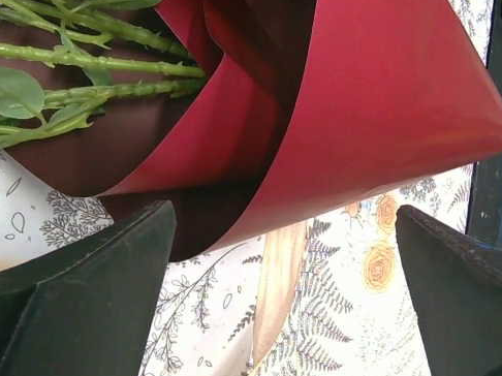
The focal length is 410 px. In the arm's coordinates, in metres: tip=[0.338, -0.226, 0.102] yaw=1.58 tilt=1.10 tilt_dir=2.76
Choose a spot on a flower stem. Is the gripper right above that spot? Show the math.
Flower stem: at (62, 59)
Going straight down, the gripper lands at: (265, 211)
Gap right in the picture ≈ -0.069 m
Gap up in the picture ≈ 0.057 m
Picture right, in the arm's axes = (cos(yaw), sin(yaw)) = (cos(1.58), sin(1.58)) = (-0.009, 1.000)
Picture up, in the arm's axes = (-sin(yaw), cos(yaw)) = (-1.000, -0.009)
Move = gap right × picture right + gap up × picture up = -0.069 × (-0.009, 1.000) + 0.057 × (-1.000, -0.009) = (-0.056, -0.070) m
New position = tip + move = (0.338, -0.226) + (-0.056, -0.070) = (0.282, -0.296) m
Length of the move = √((-0.056)² + (-0.070)²) = 0.090 m
Lined up (within 0.02 m)? 0.090 ≥ 0.02, so no
